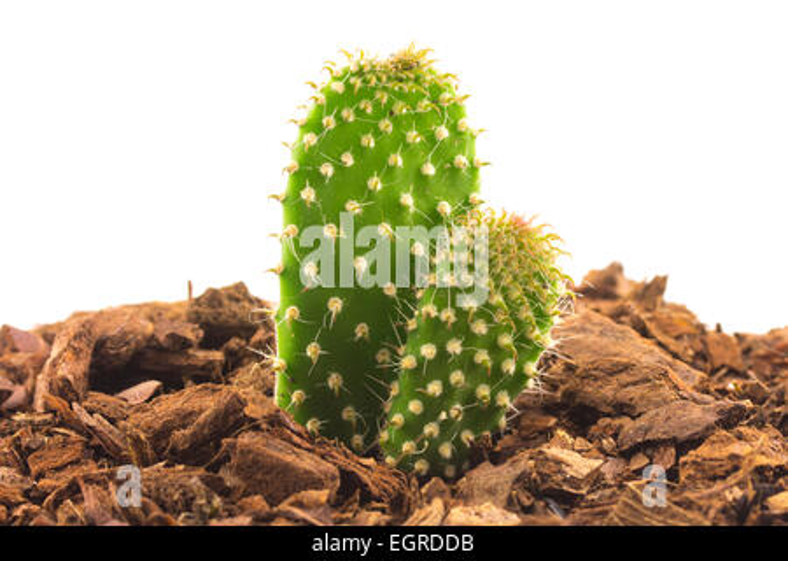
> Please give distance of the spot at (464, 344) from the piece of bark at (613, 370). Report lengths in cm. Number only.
4.5
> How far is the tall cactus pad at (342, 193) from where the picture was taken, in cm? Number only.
20.2
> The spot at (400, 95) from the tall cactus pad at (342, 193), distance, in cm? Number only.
2.0
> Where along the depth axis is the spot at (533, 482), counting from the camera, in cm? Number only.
19.7
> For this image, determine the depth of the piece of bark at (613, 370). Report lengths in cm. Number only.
23.0
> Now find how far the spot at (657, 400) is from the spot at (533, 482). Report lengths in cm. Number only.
3.5
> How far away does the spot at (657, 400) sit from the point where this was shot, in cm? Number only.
21.9
